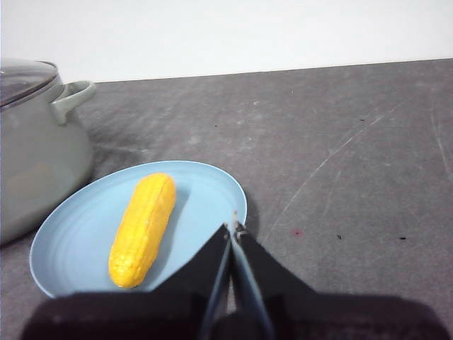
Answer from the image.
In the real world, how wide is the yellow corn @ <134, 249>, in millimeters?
37 millimeters
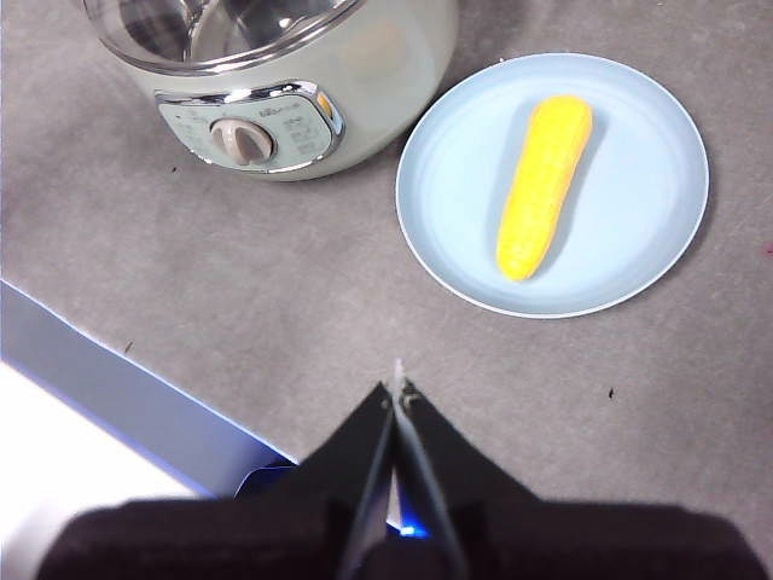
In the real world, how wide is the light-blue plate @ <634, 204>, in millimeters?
201 millimeters
